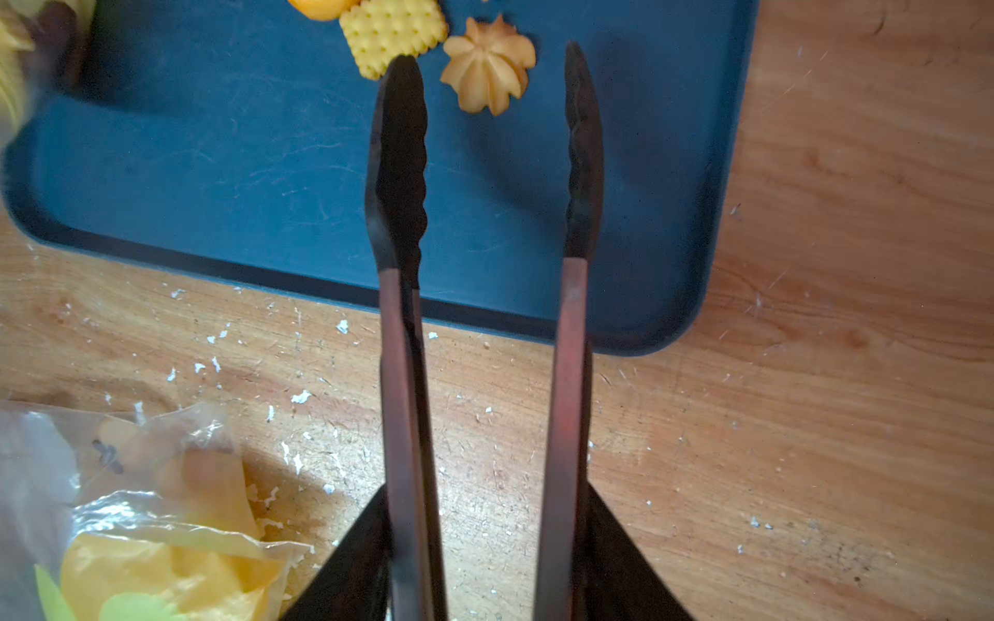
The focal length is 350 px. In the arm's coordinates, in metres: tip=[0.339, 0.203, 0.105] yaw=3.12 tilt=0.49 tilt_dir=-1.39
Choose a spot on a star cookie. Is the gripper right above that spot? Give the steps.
Star cookie: at (489, 64)
Spot straight below the gripper: (506, 408)
Error right in the picture ≈ -0.007 m
Error up in the picture ≈ 0.157 m
Picture right, in the arm's axes = (cos(yaw), sin(yaw)) = (cos(3.12), sin(3.12)) = (-1.000, 0.022)
Picture up, in the arm's axes = (-sin(yaw), cos(yaw)) = (-0.022, -1.000)
Move = error right × picture right + error up × picture up = -0.007 × (-1.000, 0.022) + 0.157 × (-0.022, -1.000) = (0.004, -0.157) m
Goal = tip + move = (0.339, 0.203) + (0.004, -0.157) = (0.343, 0.046) m
Length of the move = √(0.004² + (-0.157)²) = 0.157 m
Lined up (within 0.02 m)? 0.157 ≥ 0.02, so no
